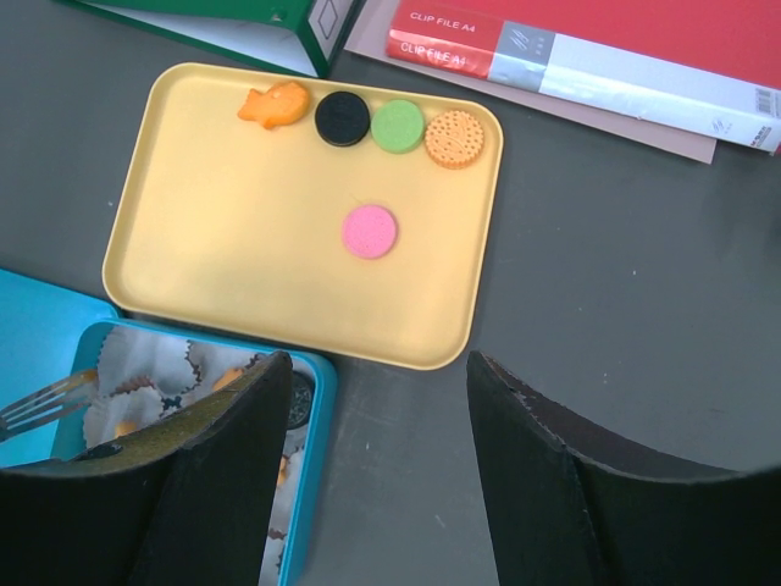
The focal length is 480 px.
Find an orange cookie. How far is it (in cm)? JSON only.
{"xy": [454, 133], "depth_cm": 39.0}
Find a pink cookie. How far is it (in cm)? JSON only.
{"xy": [370, 228], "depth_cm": 39.0}
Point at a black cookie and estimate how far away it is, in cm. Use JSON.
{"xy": [343, 119], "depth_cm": 39.9}
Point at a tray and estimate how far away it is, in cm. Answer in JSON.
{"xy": [226, 241], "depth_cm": 40.4}
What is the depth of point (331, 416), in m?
0.379
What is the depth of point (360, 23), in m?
0.406
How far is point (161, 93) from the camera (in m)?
0.423
